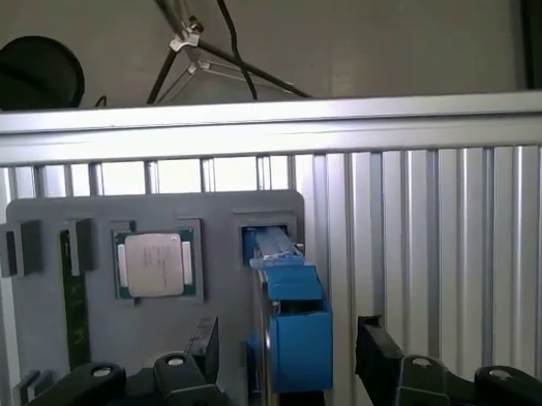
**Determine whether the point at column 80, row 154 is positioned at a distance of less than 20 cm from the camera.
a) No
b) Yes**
a

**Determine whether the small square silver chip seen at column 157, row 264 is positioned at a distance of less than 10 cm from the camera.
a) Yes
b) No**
b

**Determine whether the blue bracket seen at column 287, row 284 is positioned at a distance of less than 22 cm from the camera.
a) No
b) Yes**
b

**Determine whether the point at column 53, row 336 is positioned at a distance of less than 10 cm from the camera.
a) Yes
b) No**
b

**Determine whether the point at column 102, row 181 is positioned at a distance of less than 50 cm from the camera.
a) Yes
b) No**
a

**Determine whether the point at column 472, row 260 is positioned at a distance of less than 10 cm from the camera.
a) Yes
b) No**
b

